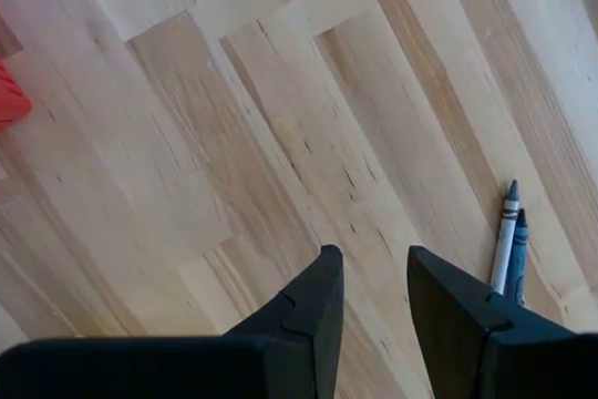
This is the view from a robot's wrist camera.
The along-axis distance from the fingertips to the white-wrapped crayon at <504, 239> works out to 10.7 centimeters.
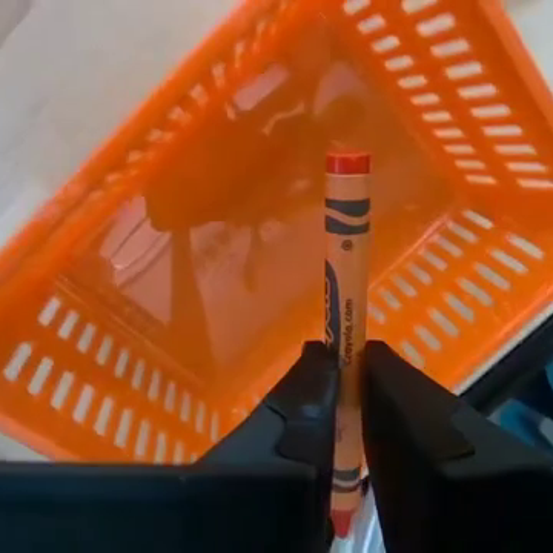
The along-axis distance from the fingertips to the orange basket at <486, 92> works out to 4.5 centimeters.
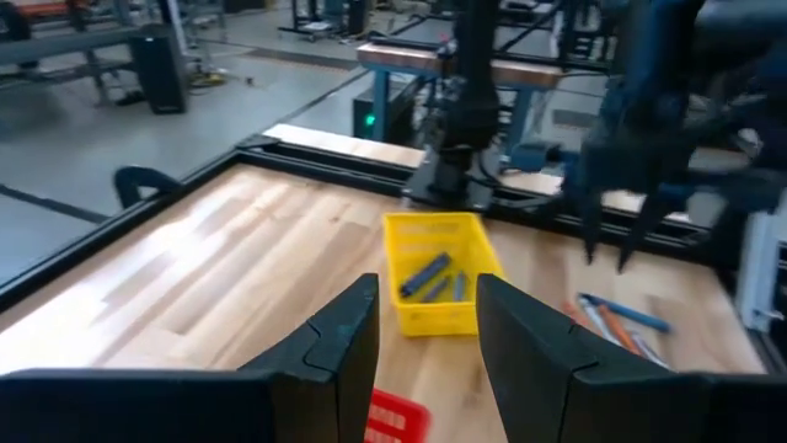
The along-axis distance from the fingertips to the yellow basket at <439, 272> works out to 33.1 centimeters.
